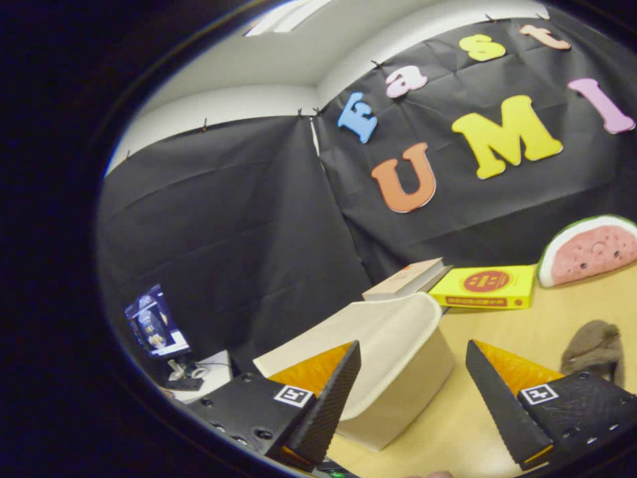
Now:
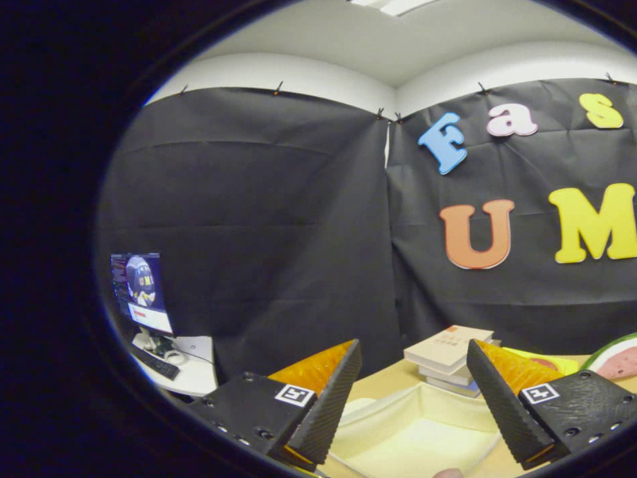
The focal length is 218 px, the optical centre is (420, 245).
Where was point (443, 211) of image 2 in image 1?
[373, 171]
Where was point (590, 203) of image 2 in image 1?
[491, 120]
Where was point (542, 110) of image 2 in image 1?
[429, 63]
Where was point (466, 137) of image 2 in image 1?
[372, 107]
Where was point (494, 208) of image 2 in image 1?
[411, 153]
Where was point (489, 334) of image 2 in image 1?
[439, 260]
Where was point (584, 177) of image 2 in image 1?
[478, 102]
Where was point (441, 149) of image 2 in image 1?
[356, 123]
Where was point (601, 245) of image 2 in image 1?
[516, 152]
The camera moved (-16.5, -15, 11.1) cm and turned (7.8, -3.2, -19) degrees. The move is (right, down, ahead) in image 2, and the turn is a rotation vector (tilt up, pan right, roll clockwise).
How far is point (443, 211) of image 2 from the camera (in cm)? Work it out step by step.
Match in image 1: (373, 171)
Lens distortion: too large to triangulate
Depth ≈ 100.4 cm
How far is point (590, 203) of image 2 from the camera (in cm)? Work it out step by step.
Match in image 1: (491, 120)
Lens distortion: too large to triangulate
Depth ≈ 60.9 cm
